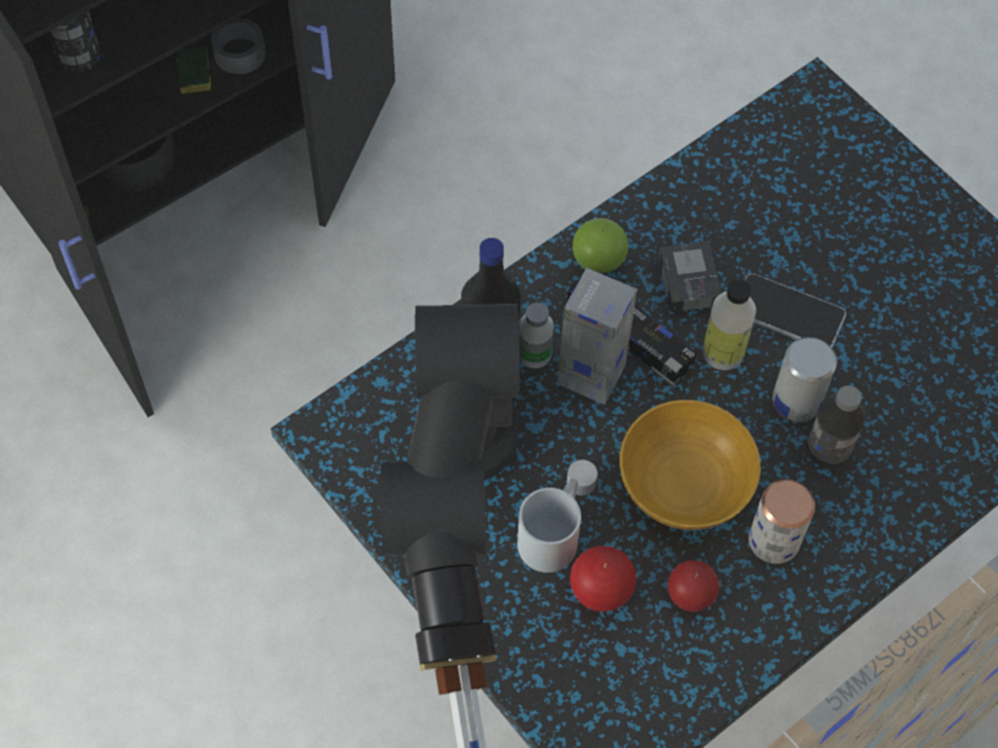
Operator: What's the camera's distance to the point at (x=454, y=282)? Answer in feet. Just the number.
Robot: 11.4
Operator: How much distance lies between the bottle at (x=536, y=336) and the point at (x=578, y=520), point to point? Answer in feet. Just the number.
Robot: 0.9
Operator: Can you estimate how far the point at (x=820, y=377) is from the box at (x=689, y=276)? Answer in feet. Just the number.
Robot: 0.9
Operator: How far off is the phone at (x=793, y=311) from whoever took this picture? Answer in feet. Just the number.
Robot: 8.0
Operator: How far does the camera sit from the point at (x=820, y=377)? Answer in feet. Just the number.
Robot: 7.5
Operator: depth of the box at (x=689, y=276)
Answer in feet. Just the number.
Robot: 8.1
